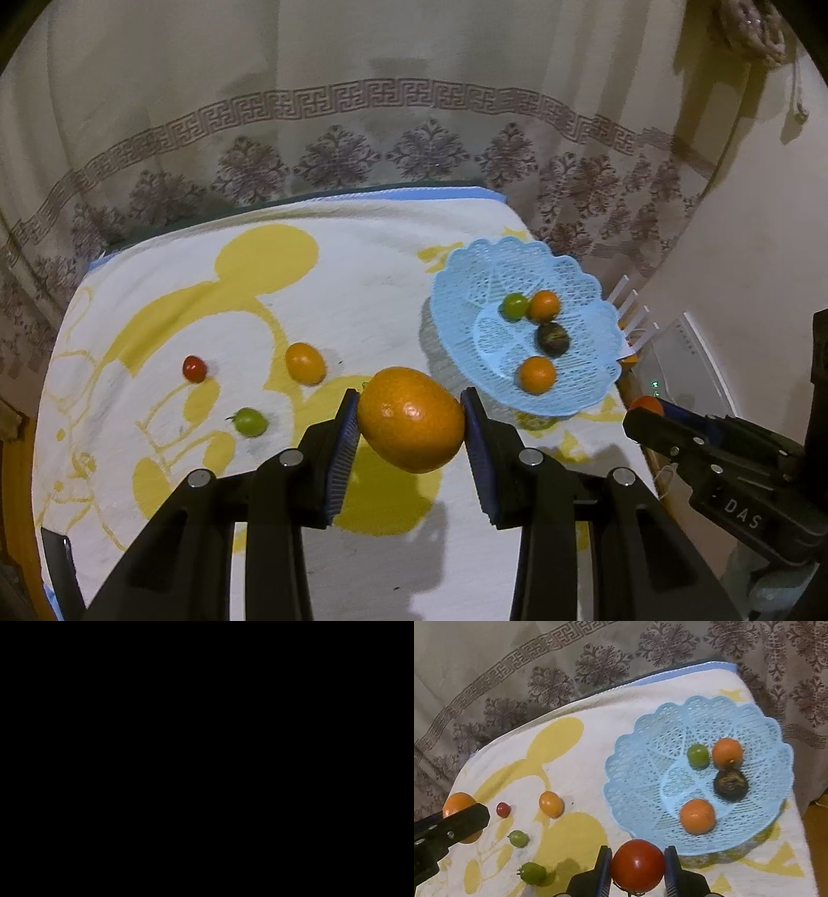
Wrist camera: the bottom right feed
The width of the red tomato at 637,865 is 1.1 inches.
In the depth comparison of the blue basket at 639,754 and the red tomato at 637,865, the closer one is the red tomato.
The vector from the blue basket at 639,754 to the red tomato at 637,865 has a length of 9.2 inches.
